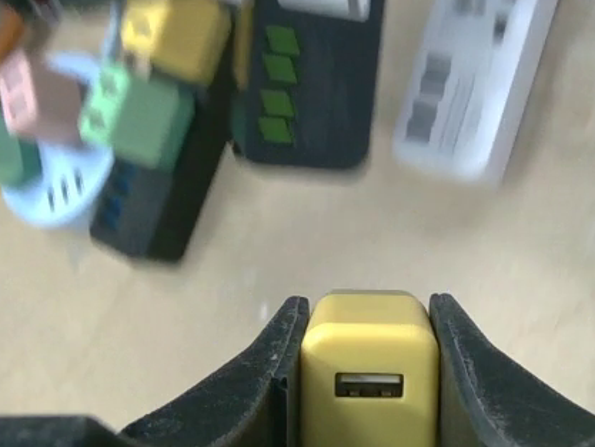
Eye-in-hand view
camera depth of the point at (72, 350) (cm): 41
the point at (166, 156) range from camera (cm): 34
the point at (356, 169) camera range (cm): 23
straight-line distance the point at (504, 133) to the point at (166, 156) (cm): 18
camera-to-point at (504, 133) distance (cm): 27
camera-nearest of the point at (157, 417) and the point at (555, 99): point at (157, 417)
